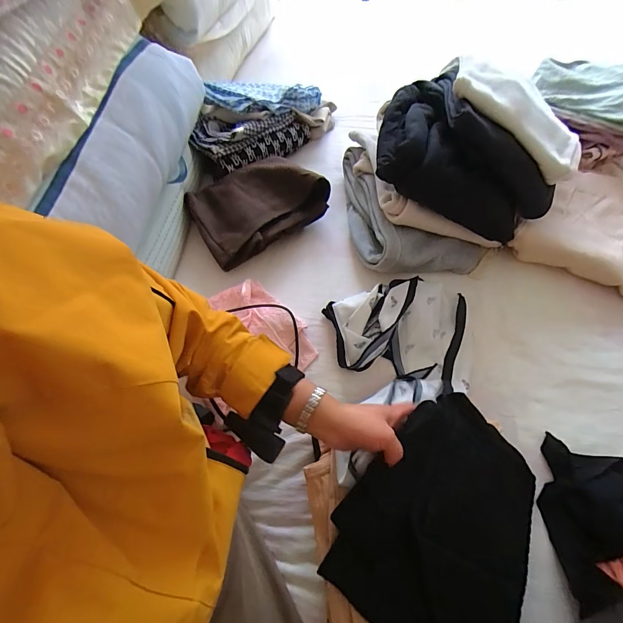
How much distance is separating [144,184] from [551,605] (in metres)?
0.765

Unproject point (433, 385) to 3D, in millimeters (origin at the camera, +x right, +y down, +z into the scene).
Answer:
(170, 103, 483)

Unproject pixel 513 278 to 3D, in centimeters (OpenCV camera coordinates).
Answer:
(35.4, -5.8, 61.0)

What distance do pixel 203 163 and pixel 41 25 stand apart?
14.07 inches

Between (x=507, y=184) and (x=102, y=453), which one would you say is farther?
(x=507, y=184)

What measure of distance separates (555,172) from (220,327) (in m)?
0.544

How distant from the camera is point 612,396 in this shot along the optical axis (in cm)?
50.2

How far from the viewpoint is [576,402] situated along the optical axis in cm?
50.4

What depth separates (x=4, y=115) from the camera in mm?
417

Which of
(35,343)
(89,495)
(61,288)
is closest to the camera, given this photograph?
(35,343)

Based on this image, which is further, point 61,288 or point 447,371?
point 447,371

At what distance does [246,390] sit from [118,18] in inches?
25.01

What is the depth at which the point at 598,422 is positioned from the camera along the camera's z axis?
1.601 ft

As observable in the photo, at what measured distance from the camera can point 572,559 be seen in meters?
0.409

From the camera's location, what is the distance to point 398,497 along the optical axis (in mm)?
377

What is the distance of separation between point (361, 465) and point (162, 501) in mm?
256

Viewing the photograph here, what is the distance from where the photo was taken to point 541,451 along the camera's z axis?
0.471m

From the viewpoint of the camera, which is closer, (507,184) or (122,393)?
(122,393)

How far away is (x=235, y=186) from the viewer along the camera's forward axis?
68.0cm

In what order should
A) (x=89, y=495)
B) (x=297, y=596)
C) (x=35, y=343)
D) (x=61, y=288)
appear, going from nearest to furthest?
(x=35, y=343), (x=61, y=288), (x=89, y=495), (x=297, y=596)

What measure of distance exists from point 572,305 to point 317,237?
46.0 centimetres

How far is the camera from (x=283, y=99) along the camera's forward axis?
78.6cm

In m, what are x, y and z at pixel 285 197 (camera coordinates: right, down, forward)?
(-0.052, -0.225, 0.686)
